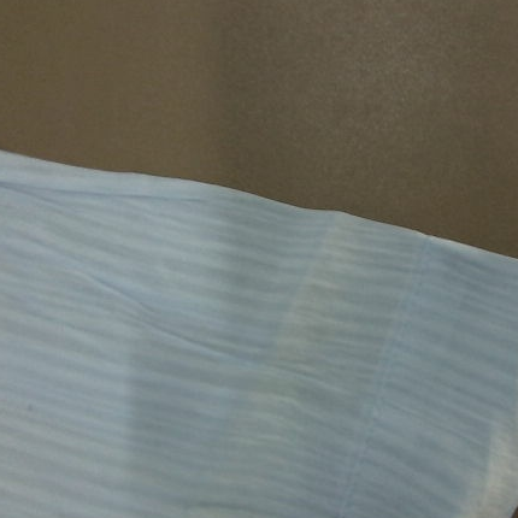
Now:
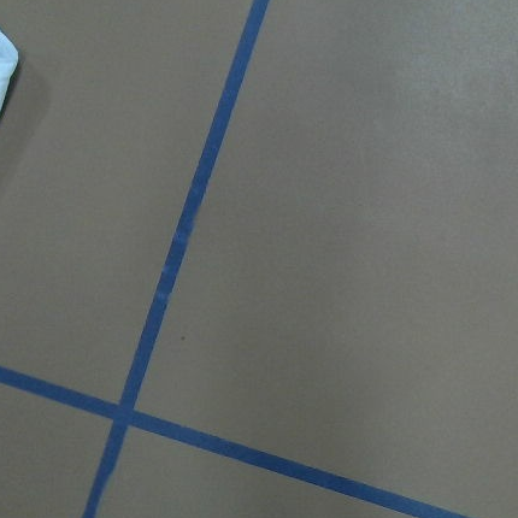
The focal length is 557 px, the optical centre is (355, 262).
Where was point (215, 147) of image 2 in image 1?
out of view
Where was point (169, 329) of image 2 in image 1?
out of view
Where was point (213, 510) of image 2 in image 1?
out of view
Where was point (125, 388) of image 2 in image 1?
out of view
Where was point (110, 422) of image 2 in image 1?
out of view
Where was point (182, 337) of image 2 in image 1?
out of view
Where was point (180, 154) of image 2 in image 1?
out of view
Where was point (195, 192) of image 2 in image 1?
out of view
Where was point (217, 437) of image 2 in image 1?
out of view
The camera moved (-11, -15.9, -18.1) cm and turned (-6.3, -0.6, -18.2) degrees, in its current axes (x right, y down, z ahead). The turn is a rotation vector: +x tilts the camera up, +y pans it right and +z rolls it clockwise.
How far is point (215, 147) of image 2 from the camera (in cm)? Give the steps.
Same point in image 1: out of view, so can't triangulate
Depth by eye ~ 35.2 cm
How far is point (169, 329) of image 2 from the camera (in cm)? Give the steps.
Same point in image 1: out of view, so can't triangulate
Depth by eye ~ 35.0 cm
